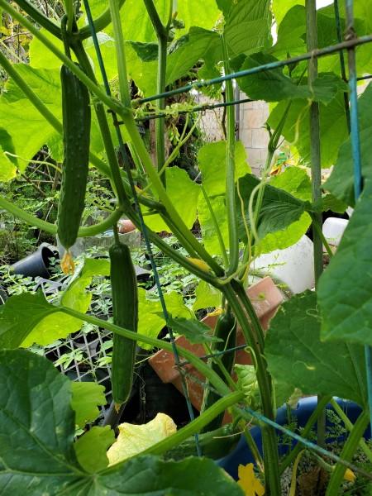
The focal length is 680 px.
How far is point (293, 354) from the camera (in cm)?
71.2
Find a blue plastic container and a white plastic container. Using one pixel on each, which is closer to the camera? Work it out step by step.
Blue plastic container: at (283, 419), depth ~ 92.5 cm
White plastic container: at (289, 265), depth ~ 161.4 cm
Depths: 92.5 < 161.4
Closer to the camera: blue plastic container
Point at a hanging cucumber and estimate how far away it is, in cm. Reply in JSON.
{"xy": [73, 159], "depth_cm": 74.0}
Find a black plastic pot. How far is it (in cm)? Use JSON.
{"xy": [35, 264], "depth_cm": 193.1}
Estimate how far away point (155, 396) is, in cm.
127.2
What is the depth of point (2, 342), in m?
0.842
